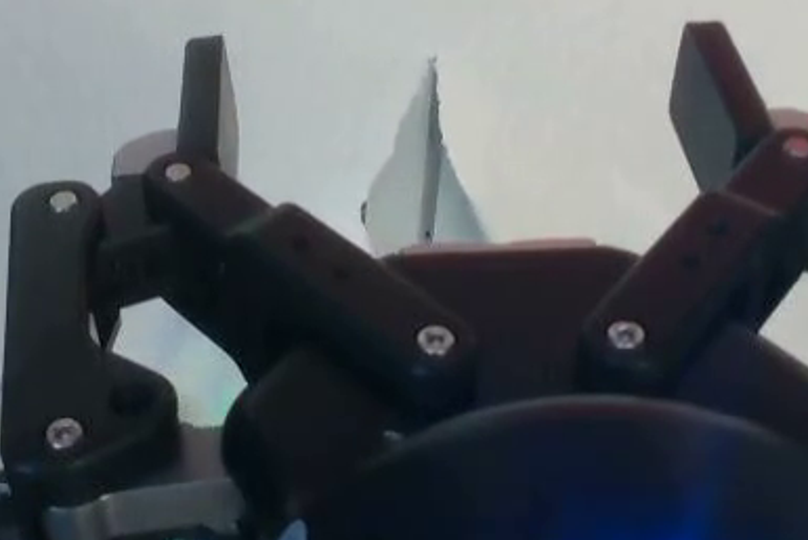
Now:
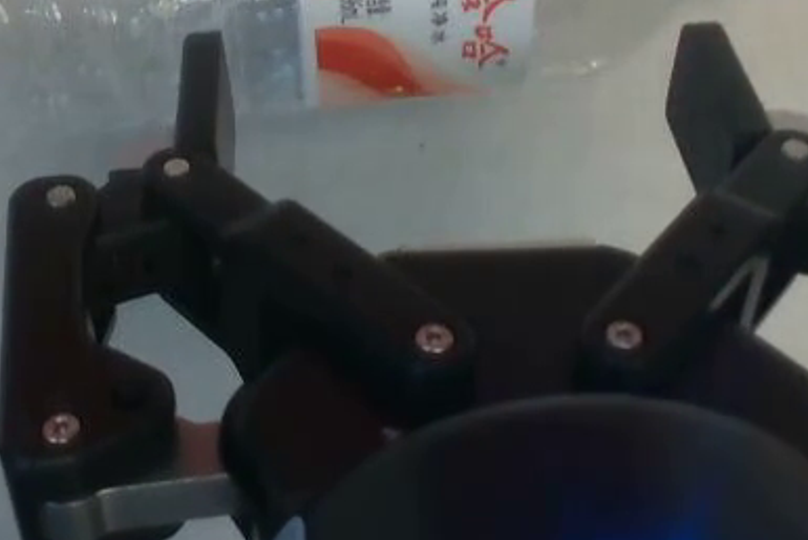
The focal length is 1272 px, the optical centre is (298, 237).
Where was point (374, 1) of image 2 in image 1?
out of view
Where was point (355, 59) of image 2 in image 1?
out of view
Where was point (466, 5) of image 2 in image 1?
out of view
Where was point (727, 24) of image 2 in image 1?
out of view
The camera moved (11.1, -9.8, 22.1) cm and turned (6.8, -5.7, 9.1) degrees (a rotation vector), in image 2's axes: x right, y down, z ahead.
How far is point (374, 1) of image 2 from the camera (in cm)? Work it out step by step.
In image 1: out of view, so can't triangulate
Depth ≈ 25.9 cm
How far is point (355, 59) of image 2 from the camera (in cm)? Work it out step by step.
In image 1: out of view, so can't triangulate
Depth ≈ 26.7 cm
